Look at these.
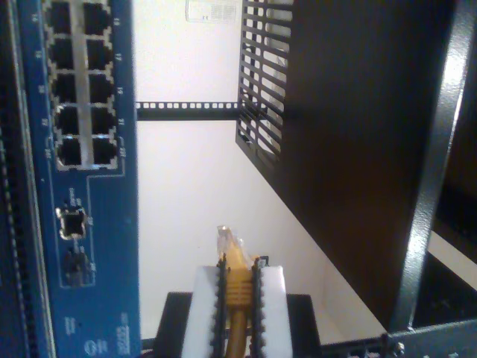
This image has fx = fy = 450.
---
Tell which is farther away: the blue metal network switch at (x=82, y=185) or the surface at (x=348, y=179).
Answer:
The surface at (x=348, y=179).
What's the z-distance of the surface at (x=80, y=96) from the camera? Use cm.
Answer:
~19.5 cm.
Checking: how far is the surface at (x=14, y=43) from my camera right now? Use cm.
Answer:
~17.4 cm.
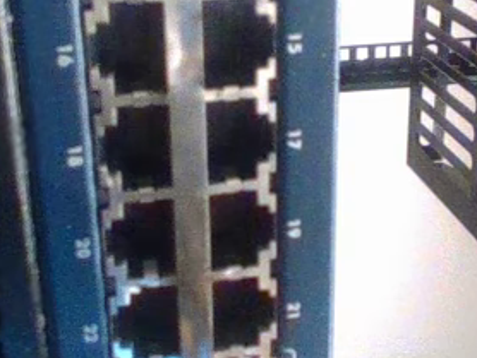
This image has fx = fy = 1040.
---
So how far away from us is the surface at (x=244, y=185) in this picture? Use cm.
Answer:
~15.3 cm.
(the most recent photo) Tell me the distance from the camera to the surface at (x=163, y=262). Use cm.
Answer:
~15.6 cm.
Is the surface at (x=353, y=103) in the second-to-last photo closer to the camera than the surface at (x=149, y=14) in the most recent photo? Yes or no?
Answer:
No.
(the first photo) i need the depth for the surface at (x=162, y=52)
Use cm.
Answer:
~264.8 cm.
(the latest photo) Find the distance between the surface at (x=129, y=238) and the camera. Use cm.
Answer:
~15.4 cm.
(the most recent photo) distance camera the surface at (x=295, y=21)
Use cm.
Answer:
~14.6 cm.
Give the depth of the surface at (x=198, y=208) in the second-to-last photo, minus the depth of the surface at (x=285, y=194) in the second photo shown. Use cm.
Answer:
273.6 cm.
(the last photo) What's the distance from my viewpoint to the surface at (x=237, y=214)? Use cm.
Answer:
~15.6 cm.
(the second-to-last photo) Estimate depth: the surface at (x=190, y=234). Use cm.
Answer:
~293.7 cm.
